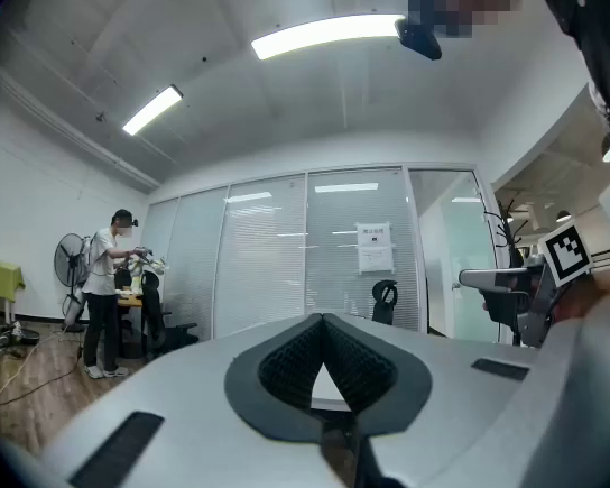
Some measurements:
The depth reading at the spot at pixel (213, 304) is 188 centimetres.
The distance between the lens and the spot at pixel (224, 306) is 184 centimetres.
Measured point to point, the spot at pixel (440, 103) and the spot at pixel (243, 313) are 383 centimetres apart.
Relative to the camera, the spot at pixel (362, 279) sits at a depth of 149 centimetres.
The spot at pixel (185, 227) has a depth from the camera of 229 centimetres.
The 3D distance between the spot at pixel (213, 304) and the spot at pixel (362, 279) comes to 171 centimetres.
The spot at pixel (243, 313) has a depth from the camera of 175 centimetres.
